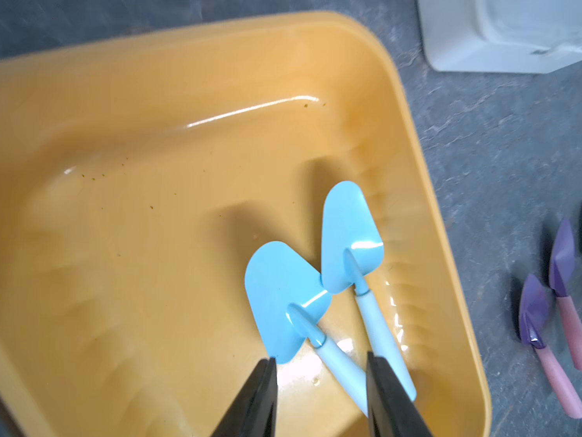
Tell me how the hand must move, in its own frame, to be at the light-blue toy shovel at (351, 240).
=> Right by 3.2 cm, down by 3.1 cm and forward by 15.0 cm
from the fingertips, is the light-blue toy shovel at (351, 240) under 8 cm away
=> No
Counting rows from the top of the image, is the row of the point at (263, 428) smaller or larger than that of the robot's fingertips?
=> Larger
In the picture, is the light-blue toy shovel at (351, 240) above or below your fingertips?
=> Above
